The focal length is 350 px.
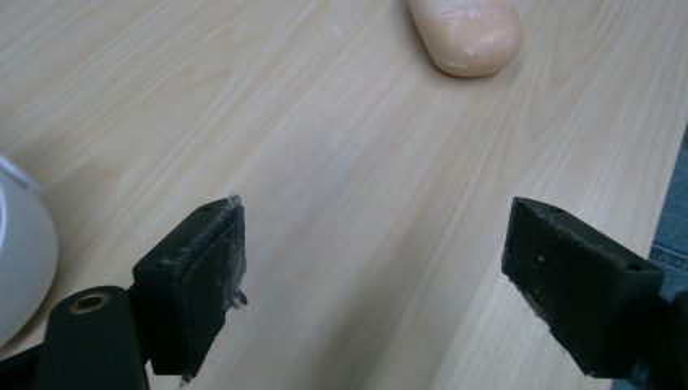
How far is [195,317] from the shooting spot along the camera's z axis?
6.8 cm

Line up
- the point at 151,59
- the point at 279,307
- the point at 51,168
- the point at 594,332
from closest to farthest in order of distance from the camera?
1. the point at 594,332
2. the point at 279,307
3. the point at 51,168
4. the point at 151,59

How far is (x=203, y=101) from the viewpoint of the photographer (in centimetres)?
20.0

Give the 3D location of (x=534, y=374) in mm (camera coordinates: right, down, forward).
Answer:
(77, 72, 141)

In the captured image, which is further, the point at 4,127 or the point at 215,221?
the point at 4,127

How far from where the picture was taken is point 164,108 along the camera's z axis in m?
0.198

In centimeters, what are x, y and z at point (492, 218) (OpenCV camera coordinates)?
(7.2, 1.1, 17.0)

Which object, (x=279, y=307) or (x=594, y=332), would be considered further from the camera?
(x=279, y=307)

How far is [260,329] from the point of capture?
0.149 meters

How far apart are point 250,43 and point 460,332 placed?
20.0 centimetres

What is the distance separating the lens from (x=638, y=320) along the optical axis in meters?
0.064

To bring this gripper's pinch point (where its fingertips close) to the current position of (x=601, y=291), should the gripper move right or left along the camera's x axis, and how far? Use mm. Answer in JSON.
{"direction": "right", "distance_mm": 39}

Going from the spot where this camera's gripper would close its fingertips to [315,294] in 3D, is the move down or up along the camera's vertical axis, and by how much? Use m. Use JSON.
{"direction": "down", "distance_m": 0.036}

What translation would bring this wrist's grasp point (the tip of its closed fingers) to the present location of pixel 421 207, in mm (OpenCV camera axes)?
(28, -2, 59)

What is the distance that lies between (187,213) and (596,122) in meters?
0.222

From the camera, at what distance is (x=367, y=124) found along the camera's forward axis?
0.634ft

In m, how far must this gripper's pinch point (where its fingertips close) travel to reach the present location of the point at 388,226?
0.056

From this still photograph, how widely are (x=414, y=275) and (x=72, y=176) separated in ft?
0.588

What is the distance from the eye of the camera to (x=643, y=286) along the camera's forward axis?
0.062 m

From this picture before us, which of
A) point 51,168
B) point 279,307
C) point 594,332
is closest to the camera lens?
point 594,332

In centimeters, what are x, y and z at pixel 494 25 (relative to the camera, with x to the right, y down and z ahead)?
(8.1, -9.2, 18.9)

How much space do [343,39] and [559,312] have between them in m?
0.196

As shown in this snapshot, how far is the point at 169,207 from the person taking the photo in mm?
173

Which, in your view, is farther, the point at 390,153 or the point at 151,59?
the point at 151,59

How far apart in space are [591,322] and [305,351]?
0.355 feet

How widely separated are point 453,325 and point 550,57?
0.566 ft

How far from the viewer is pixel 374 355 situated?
0.476ft
